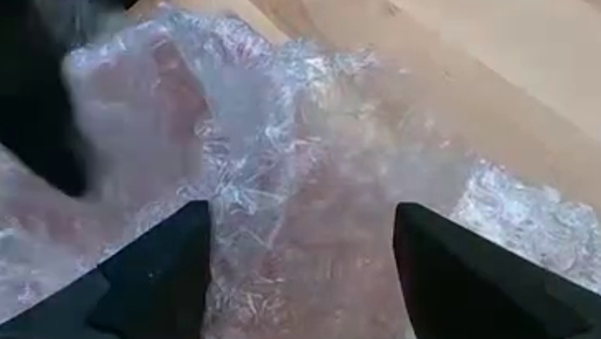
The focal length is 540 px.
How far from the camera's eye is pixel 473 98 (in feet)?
0.719

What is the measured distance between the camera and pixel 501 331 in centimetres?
7.3

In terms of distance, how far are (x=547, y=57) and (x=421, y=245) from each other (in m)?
0.151

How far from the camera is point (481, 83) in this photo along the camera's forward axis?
0.221 meters

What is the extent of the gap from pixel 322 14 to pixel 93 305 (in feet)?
0.805

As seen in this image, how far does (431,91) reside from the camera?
0.229 m

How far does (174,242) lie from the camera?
0.083 meters

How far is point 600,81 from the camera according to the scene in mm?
198

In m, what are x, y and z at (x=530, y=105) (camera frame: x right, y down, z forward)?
(0.086, -0.025, 0.207)

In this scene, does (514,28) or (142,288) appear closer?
(142,288)

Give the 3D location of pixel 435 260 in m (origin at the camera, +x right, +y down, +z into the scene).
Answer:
(0.022, 0.015, 0.090)

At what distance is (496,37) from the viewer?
23.0cm

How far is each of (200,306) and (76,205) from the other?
70mm

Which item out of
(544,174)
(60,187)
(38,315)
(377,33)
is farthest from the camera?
(377,33)

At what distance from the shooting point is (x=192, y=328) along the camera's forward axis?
8.8cm

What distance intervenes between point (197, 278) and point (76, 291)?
2.6 centimetres

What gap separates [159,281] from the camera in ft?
0.230

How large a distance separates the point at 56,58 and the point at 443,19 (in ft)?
0.589

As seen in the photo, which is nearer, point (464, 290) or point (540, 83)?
point (464, 290)

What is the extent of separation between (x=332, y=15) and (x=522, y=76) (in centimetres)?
10.7

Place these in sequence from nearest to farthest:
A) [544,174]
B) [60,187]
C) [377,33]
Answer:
[60,187] → [544,174] → [377,33]

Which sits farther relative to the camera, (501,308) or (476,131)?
(476,131)

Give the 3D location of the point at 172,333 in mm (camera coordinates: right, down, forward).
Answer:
(-18, 23, 76)
